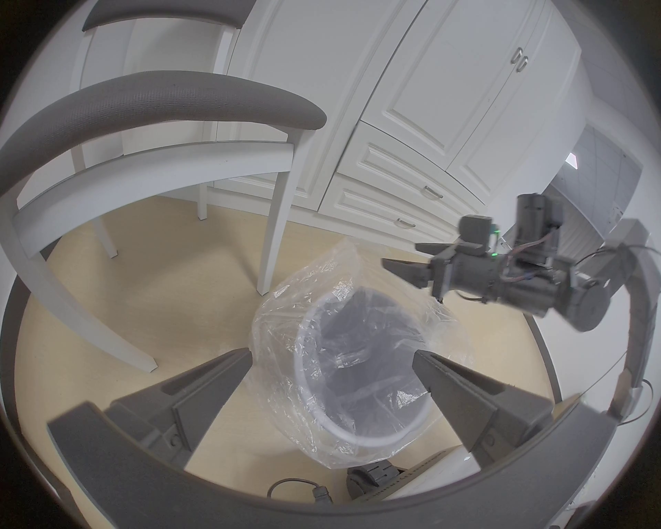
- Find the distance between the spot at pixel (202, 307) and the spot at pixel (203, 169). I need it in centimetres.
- 36.7 cm
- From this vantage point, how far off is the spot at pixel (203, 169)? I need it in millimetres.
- 135 mm
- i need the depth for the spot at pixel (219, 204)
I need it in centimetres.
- 61.0 cm
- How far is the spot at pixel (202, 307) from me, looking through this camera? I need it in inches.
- 14.9 in
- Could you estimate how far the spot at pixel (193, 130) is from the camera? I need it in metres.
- 0.364 m
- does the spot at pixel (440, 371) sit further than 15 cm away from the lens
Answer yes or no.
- no
